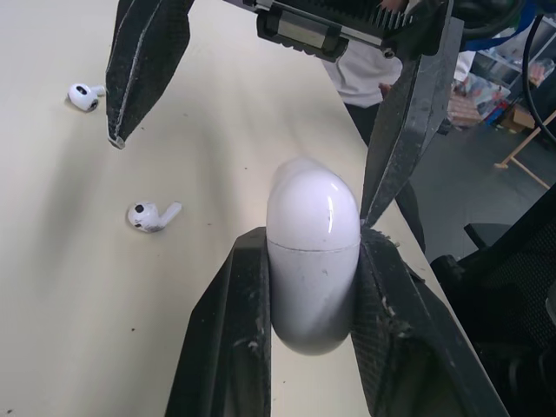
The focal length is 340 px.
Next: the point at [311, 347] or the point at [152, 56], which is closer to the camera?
point at [311, 347]
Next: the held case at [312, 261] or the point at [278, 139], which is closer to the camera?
held case at [312, 261]
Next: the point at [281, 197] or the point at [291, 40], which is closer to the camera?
point at [281, 197]
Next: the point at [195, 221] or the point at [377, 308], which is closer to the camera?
point at [377, 308]
